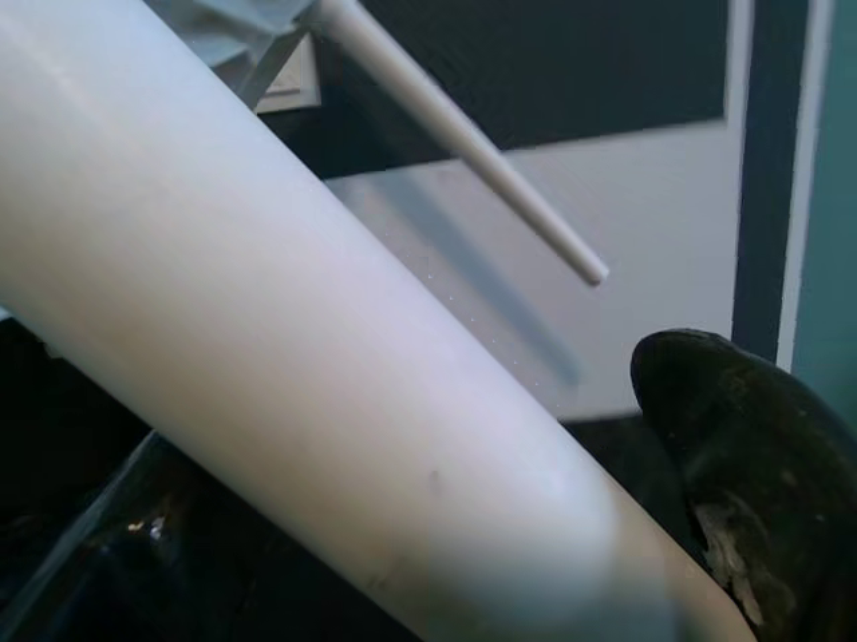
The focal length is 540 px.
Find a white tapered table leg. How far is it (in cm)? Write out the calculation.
Pixel: (269, 348)
Opposite edges: (217, 476), (417, 280)
Size in pixels = √((417 − 217)² + (476 − 280)²) = 280 px
Physical size ≈ 3.1 cm
Depth = focal length × physical size ÷ size in pixels = 540 × 3.1 ÷ 280 = 6.0 cm
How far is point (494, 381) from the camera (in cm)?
6.3
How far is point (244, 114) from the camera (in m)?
0.062
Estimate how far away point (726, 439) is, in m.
0.068
